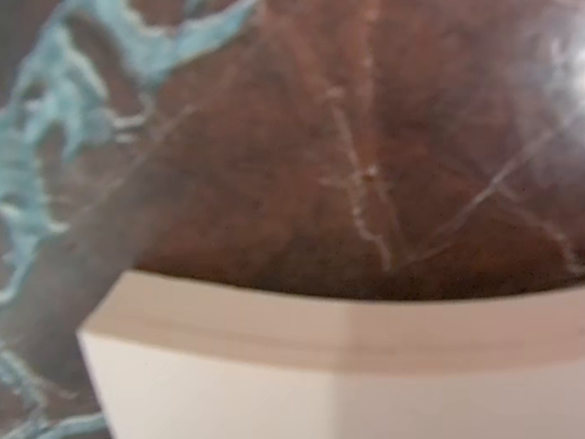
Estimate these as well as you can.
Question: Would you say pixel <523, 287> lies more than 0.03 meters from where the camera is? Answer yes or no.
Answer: Yes.

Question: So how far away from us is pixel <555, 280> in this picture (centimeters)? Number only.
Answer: 7.0

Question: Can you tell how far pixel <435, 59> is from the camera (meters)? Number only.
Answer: 0.059

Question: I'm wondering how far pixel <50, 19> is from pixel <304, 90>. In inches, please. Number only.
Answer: 1.1

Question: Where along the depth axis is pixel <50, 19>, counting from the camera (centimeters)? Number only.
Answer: 6.6

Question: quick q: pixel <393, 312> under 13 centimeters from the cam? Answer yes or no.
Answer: Yes.

